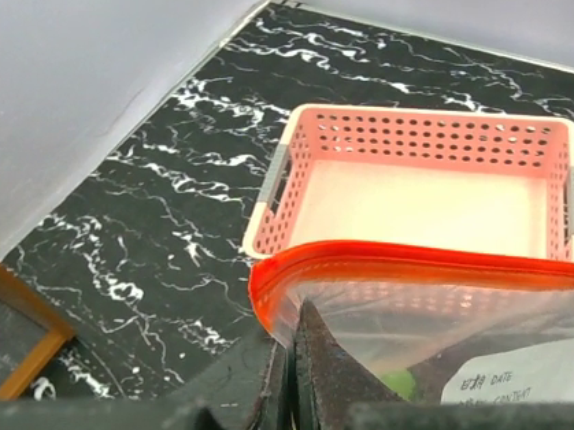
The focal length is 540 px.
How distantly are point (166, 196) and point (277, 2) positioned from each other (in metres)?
0.426

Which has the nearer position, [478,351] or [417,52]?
[478,351]

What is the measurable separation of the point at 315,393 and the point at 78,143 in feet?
2.349

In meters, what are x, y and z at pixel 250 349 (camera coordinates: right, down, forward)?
(-0.007, 0.026, 0.101)

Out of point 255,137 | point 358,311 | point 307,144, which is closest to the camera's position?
point 358,311

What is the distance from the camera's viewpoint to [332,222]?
60.0cm

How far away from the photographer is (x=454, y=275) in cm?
17.5

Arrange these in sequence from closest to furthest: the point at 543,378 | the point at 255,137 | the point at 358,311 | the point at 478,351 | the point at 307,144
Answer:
the point at 358,311 → the point at 478,351 → the point at 543,378 → the point at 307,144 → the point at 255,137

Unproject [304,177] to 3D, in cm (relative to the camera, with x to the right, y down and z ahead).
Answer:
(2.1, -4.3, 63.1)

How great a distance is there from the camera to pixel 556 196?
0.528 meters

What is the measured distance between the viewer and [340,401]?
0.076 meters

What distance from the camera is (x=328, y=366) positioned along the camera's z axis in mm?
92

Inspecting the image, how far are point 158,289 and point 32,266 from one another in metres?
0.174

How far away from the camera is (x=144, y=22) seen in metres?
0.754

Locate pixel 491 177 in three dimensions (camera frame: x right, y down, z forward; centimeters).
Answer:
(22.9, -4.2, 60.0)

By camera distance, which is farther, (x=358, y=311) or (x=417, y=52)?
(x=417, y=52)

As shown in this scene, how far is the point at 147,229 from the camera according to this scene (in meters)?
0.646

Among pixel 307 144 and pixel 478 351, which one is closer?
pixel 478 351

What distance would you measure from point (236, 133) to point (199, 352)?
12.34 inches

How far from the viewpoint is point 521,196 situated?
0.577m

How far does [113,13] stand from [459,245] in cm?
52.3

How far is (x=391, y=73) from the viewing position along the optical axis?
0.747m

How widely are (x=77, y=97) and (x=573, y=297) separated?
2.139ft
